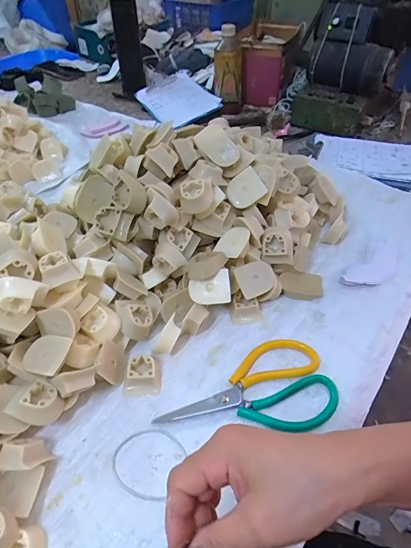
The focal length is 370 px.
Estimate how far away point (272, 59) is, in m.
0.930
